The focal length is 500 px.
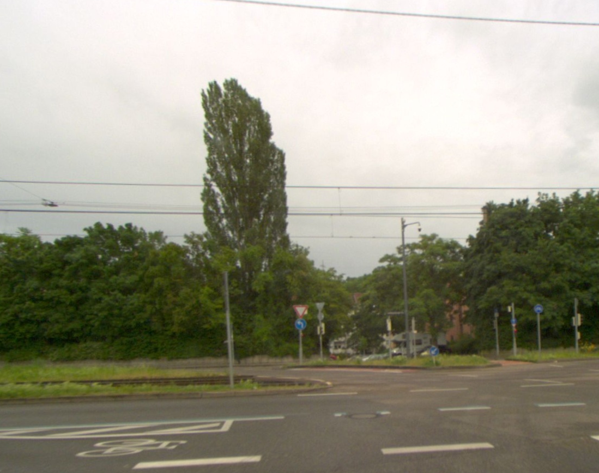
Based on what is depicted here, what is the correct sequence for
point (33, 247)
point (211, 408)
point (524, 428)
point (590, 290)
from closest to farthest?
point (524, 428)
point (211, 408)
point (590, 290)
point (33, 247)

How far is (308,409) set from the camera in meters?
10.5

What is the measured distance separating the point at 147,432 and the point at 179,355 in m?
29.1

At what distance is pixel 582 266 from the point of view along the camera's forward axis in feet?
116

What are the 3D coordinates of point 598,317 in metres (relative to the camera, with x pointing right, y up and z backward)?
(24.72, -6.30, -37.33)

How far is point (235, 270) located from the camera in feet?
125

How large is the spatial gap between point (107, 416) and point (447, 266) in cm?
3601

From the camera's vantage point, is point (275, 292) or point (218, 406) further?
point (275, 292)

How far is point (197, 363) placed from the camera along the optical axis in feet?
120

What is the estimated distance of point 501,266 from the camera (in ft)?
125

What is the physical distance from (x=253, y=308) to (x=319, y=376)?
2155 centimetres

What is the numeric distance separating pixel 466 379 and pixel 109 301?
2637 centimetres

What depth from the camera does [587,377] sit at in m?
15.3

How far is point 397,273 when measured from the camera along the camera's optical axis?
4730 centimetres

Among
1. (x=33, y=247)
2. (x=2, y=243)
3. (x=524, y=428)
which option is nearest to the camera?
(x=524, y=428)

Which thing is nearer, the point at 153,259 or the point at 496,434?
the point at 496,434

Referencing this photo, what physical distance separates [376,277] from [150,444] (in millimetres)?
39538

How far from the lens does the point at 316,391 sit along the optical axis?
13123 millimetres

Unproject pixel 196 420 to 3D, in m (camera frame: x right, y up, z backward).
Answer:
(-1.99, -3.58, -9.60)

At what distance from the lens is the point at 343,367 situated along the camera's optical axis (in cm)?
2413

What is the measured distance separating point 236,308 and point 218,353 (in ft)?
12.4

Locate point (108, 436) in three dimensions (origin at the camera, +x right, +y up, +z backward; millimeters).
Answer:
(-3226, -3419, -8558)

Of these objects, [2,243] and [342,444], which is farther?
[2,243]
